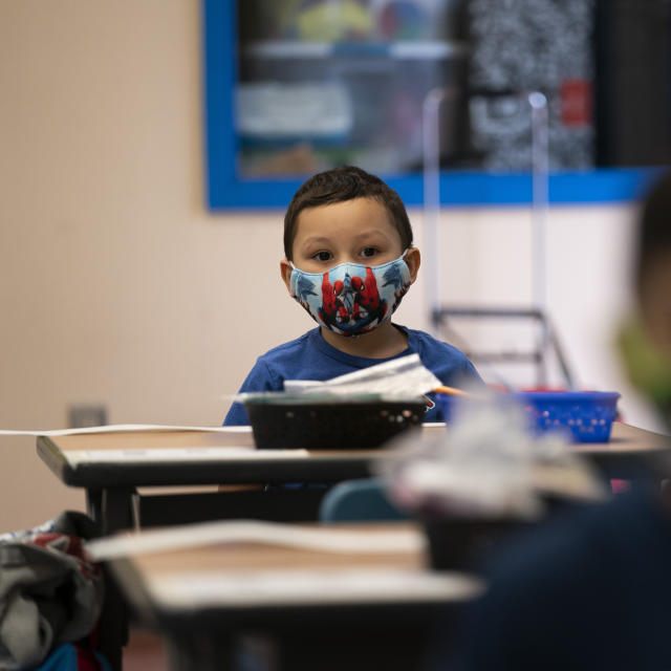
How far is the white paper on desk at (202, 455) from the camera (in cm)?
357.3
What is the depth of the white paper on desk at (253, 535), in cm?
309.5
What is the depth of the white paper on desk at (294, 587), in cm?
257.5
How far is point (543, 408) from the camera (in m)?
3.695
